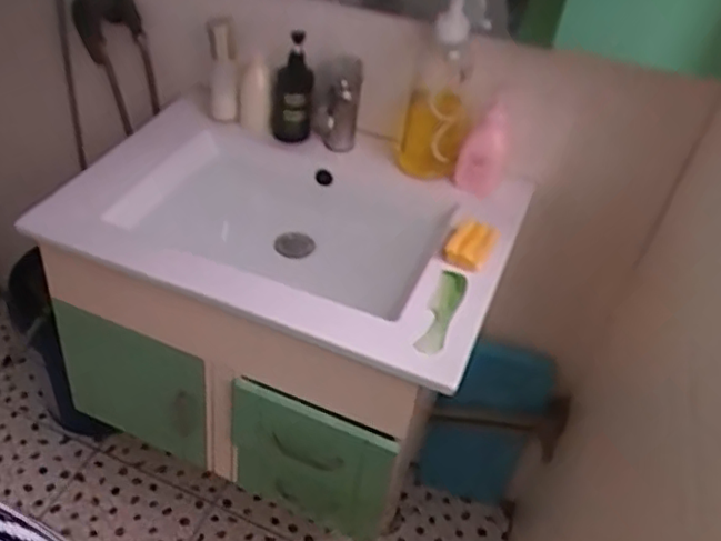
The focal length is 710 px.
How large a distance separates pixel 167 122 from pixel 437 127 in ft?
1.388

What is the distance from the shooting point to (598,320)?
1.251m

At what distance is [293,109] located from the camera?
1123 mm

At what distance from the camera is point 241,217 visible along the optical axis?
43.34 inches

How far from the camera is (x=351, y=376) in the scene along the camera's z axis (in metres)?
0.875

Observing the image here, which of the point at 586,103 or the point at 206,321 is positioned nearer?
the point at 206,321

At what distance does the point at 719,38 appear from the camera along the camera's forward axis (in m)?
0.824

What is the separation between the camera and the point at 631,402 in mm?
1268

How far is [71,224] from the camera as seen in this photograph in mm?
962

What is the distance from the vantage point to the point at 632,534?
4.240 ft

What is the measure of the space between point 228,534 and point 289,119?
33.36 inches

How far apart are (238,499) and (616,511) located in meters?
0.737

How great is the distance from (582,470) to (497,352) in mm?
330

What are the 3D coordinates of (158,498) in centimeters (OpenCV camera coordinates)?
(-43.0, 48.4, 146.3)

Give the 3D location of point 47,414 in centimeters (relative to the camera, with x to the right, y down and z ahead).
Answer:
(-71.8, 33.1, 155.6)

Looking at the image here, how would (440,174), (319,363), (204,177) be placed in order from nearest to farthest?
(319,363)
(204,177)
(440,174)

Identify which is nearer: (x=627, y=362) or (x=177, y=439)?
(x=177, y=439)

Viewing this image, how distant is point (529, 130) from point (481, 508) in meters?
0.860

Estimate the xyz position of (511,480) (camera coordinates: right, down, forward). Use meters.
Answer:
(0.323, 0.456, 1.580)

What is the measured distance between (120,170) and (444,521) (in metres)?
1.008

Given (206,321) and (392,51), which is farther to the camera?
(392,51)

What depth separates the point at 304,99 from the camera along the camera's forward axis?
111.8 centimetres

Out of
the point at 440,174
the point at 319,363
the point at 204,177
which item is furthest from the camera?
the point at 440,174
